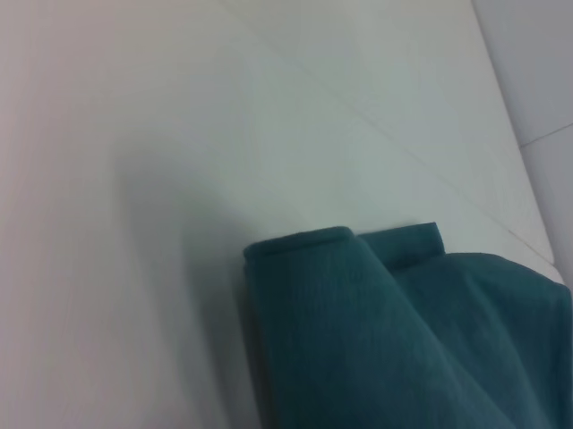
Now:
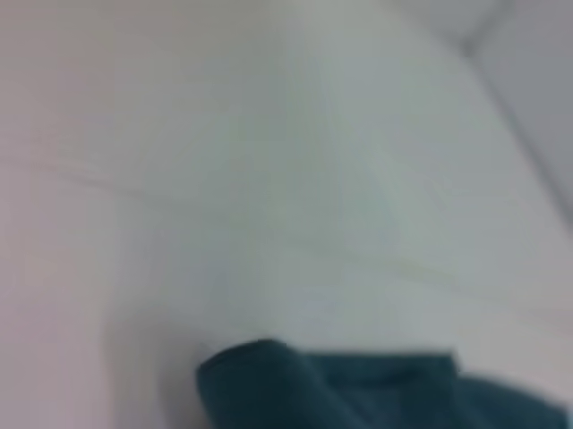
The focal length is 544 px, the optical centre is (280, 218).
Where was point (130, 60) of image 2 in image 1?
out of view
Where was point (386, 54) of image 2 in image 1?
out of view
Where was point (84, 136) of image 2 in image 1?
out of view
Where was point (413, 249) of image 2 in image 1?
[373, 114]
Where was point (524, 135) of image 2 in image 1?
[498, 72]
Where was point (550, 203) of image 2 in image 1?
[506, 141]
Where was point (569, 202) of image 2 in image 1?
[523, 149]
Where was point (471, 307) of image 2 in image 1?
[417, 193]
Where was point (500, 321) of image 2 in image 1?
[441, 219]
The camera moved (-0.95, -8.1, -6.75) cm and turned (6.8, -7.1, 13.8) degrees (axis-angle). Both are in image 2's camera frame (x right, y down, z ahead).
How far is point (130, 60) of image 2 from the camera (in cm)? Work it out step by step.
Match in image 1: out of view, so can't triangulate
Estimated depth ≈ 40.5 cm
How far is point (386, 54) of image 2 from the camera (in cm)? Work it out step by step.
Match in image 1: out of view, so can't triangulate
Estimated depth ≈ 74.6 cm
